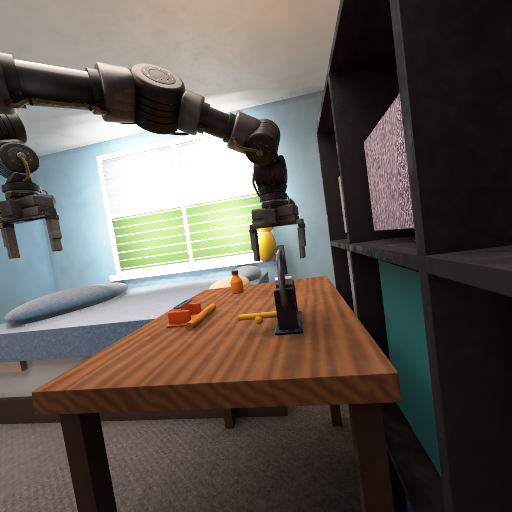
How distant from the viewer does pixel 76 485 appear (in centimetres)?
55.4

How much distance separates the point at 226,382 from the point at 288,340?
0.631ft

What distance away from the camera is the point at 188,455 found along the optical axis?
1.321 m

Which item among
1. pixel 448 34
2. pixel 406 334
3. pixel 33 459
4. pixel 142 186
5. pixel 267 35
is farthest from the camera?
pixel 142 186

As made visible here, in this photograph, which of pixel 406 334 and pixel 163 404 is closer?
pixel 163 404

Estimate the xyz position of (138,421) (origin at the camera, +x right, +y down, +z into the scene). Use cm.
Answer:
(-75.6, 106.5, 165.5)

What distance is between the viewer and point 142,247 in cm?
344.6

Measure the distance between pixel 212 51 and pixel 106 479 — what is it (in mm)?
2699

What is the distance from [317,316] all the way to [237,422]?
45.49 inches

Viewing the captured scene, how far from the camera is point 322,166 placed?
1169 mm

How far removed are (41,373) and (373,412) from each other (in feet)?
7.337

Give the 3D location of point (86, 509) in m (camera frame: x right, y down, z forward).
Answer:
(-0.366, 0.547, 0.555)

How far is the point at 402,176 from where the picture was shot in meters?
0.485

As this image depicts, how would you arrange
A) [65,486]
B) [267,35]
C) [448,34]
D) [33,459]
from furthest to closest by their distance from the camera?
[267,35], [33,459], [65,486], [448,34]

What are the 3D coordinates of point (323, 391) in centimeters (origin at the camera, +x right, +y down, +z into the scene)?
(11.2, 22.6, 42.8)

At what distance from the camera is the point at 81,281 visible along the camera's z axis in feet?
11.985

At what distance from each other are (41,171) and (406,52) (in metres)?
4.701

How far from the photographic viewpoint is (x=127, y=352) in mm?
668

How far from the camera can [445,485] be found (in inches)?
13.44

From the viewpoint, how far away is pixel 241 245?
10.605ft

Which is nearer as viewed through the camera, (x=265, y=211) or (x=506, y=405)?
(x=506, y=405)

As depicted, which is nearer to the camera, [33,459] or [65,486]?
[65,486]

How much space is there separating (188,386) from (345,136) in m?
0.742
